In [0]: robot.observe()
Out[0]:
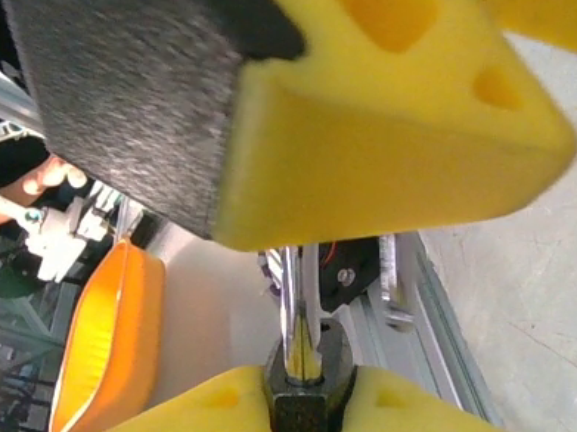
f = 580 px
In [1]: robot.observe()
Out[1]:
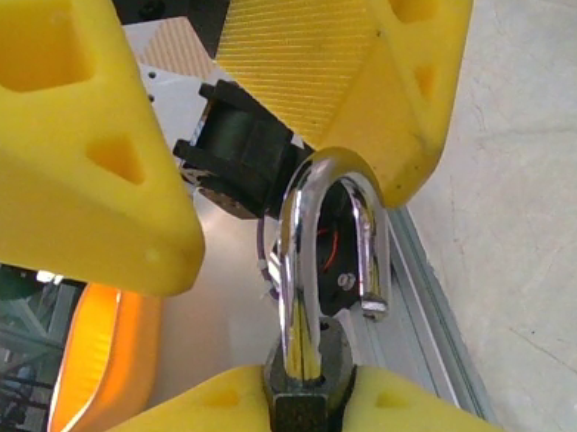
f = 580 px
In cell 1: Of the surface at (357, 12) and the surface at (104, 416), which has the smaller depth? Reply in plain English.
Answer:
For the surface at (357, 12) versus the surface at (104, 416), closer to the camera is the surface at (357, 12).
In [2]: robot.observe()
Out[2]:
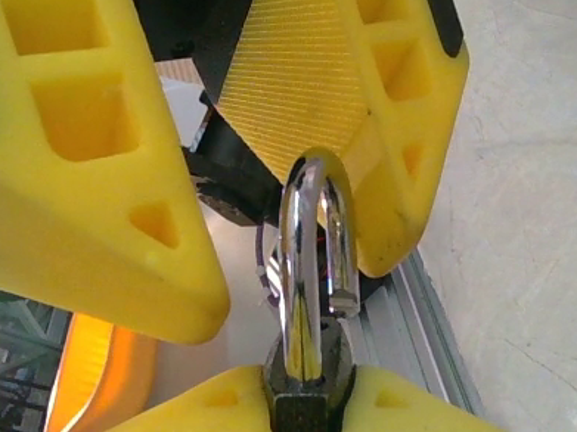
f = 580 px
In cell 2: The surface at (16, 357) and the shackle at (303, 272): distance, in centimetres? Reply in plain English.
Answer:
The distance separating the surface at (16, 357) and the shackle at (303, 272) is roughly 364.2cm.
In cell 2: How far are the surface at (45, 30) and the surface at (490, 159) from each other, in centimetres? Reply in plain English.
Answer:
The surface at (45, 30) and the surface at (490, 159) sit about 34.8cm from each other.
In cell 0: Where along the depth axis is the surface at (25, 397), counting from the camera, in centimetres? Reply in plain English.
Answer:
Relative to the camera, the surface at (25, 397) sits at a depth of 307.7cm.
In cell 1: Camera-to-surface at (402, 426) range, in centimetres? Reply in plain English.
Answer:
The surface at (402, 426) has a depth from the camera of 7.3cm.
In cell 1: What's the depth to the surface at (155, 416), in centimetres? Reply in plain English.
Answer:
The surface at (155, 416) sits 7.6cm from the camera.
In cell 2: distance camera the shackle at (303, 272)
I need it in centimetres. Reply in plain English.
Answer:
The range from the camera to the shackle at (303, 272) is 7.9cm.
